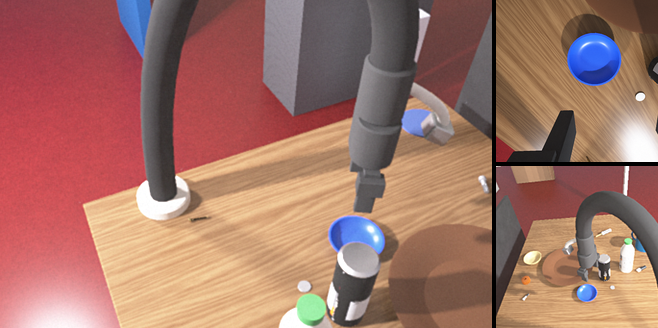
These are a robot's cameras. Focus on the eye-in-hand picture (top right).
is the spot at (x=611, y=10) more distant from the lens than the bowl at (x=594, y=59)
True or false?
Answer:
false
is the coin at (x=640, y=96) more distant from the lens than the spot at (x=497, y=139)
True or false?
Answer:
false
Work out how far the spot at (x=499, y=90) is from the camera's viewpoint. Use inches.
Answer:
11.2 in
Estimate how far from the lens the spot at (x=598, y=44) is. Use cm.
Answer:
22.3 cm
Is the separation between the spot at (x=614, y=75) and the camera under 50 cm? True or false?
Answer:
true
